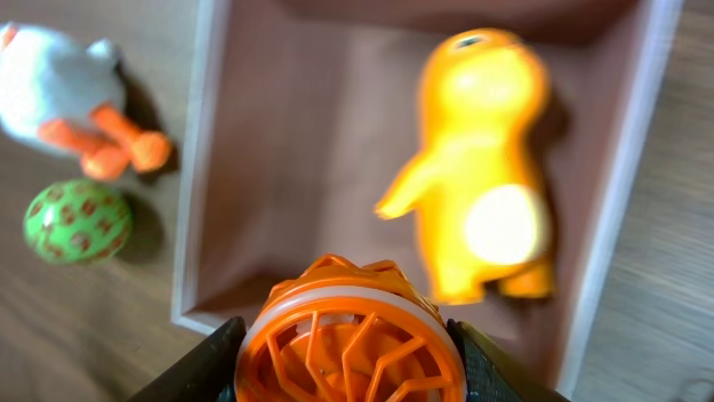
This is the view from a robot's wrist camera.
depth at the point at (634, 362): 8.9 in
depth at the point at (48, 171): 13.0 in
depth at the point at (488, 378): 2.7 in
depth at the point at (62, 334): 13.4 in
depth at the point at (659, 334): 8.7 in
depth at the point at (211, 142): 7.6 in
